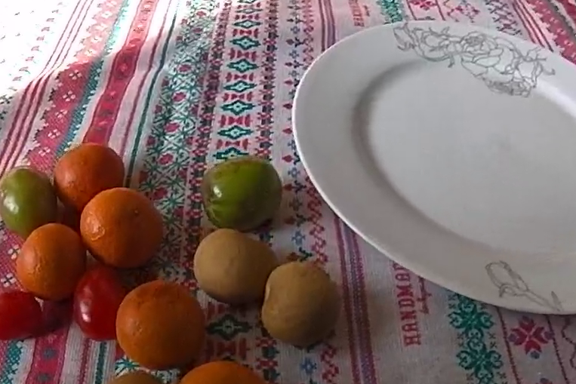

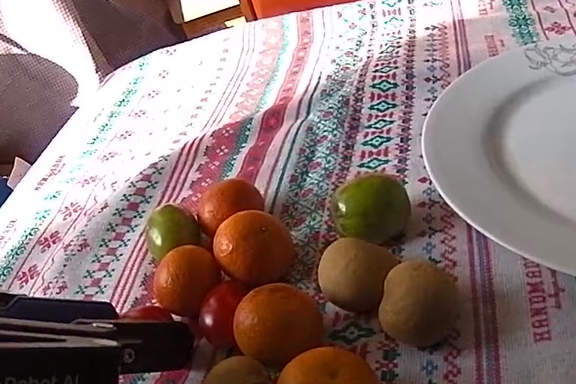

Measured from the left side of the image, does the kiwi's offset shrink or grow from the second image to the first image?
shrink
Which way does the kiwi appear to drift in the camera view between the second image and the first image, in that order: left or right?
left
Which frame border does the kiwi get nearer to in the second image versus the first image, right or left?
right
